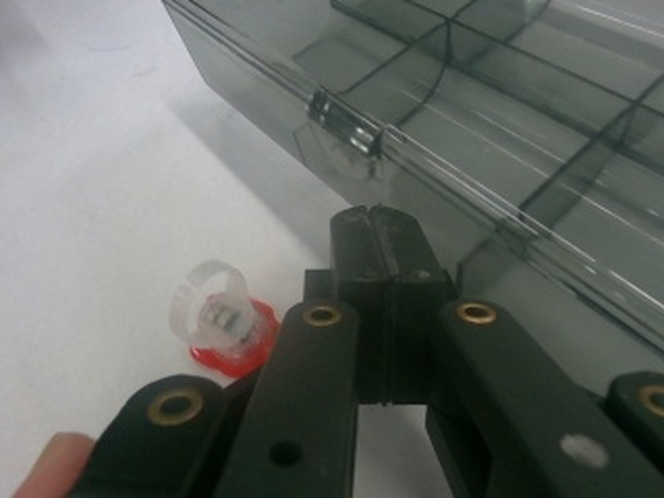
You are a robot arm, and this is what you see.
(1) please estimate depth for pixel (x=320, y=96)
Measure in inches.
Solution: 3.6 in
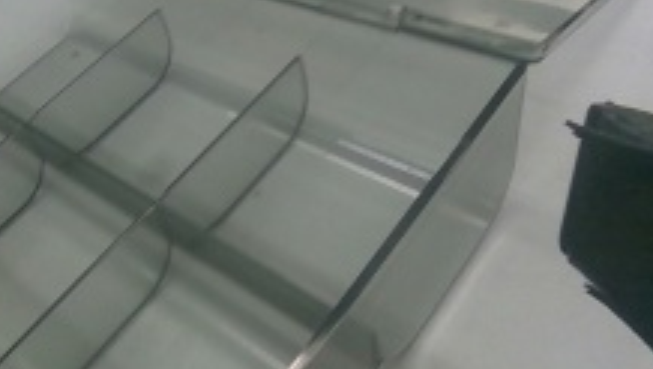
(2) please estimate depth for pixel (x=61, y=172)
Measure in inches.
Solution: 7.5 in
